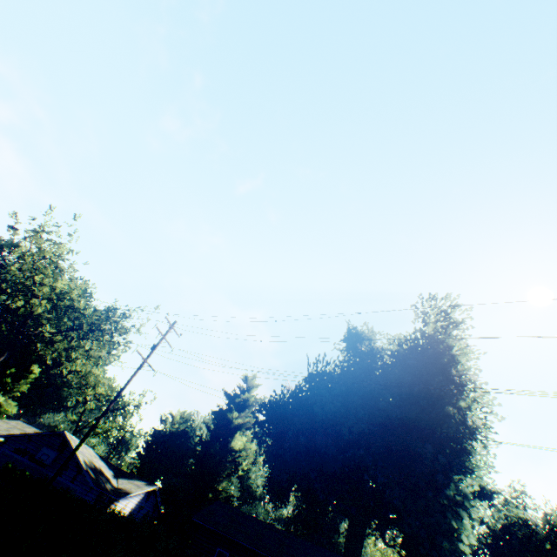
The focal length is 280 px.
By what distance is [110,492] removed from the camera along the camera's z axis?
77.3ft

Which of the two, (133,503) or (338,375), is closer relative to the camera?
(133,503)

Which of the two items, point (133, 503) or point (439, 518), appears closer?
point (439, 518)

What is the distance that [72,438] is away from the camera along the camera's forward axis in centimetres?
2491

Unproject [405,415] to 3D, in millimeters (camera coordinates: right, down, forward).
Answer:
(11502, 12451, 25297)

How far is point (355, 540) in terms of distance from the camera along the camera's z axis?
91.8 ft

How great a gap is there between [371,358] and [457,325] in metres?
9.79

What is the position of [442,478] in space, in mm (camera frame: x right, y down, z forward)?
(12094, 14725, 20531)

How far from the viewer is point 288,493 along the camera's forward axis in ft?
120

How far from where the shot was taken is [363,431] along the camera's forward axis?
2597 centimetres

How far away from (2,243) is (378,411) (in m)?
84.6

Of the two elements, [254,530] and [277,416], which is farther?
[277,416]

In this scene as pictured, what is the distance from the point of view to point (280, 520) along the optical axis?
255ft

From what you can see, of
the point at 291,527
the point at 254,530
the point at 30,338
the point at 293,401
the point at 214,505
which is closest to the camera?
the point at 254,530

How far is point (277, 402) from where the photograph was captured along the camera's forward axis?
34.4 meters

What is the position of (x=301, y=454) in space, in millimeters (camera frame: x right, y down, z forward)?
(2264, 17303, 27344)

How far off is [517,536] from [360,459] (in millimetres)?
36902

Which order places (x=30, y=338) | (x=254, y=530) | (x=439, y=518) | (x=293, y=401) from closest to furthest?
(x=439, y=518)
(x=254, y=530)
(x=293, y=401)
(x=30, y=338)

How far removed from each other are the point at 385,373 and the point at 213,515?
20.0m

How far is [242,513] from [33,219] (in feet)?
155

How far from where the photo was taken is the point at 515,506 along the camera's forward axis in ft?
129

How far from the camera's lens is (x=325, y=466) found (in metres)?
27.8

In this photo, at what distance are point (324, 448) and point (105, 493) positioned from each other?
2128 cm
